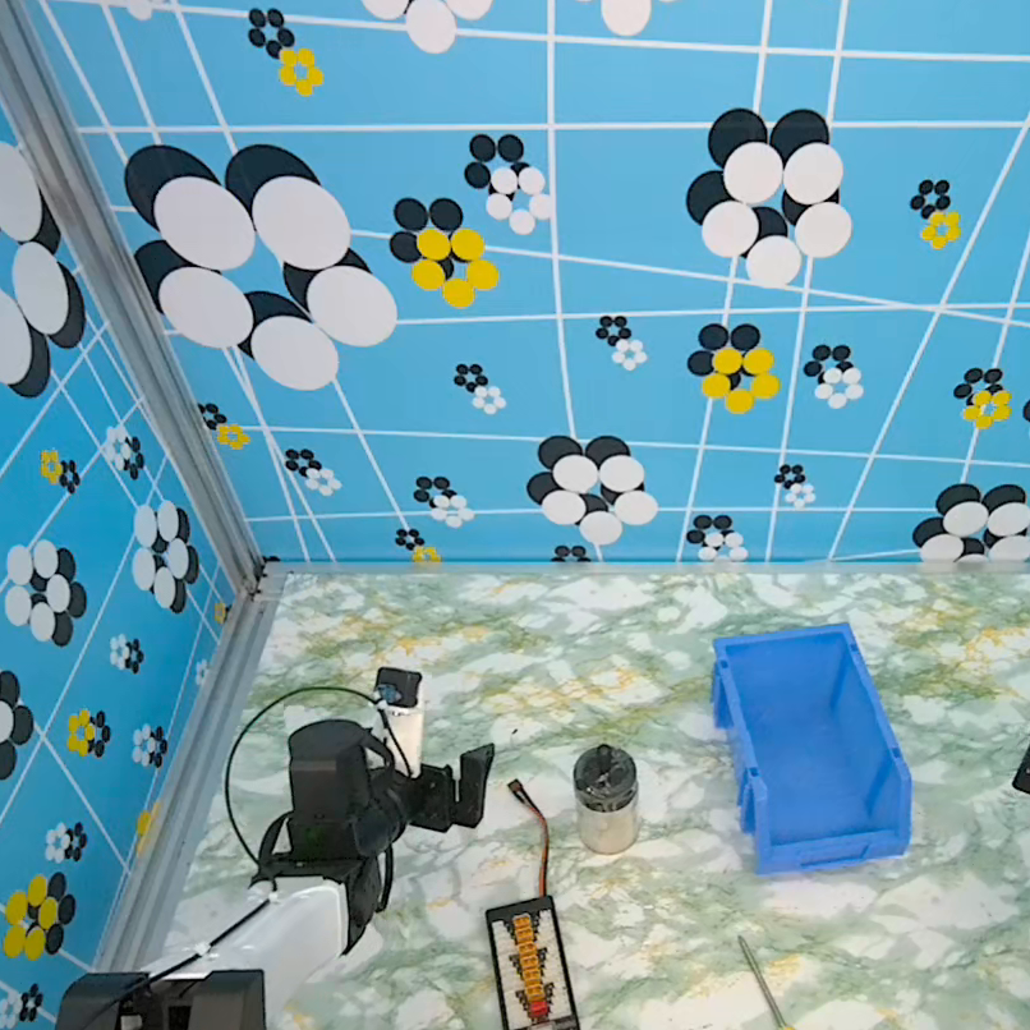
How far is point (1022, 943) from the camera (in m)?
0.91
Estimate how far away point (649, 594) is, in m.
1.21
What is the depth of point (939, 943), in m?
0.91
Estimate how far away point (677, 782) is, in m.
1.03
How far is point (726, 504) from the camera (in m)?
1.20
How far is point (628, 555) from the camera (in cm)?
125.9
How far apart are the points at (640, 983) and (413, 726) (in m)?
0.33
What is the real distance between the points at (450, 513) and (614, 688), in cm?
32.1
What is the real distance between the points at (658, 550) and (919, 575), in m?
0.34
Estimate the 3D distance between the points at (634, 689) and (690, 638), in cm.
11.1
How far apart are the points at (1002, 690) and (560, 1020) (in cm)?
62.7
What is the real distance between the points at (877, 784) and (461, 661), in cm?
50.4
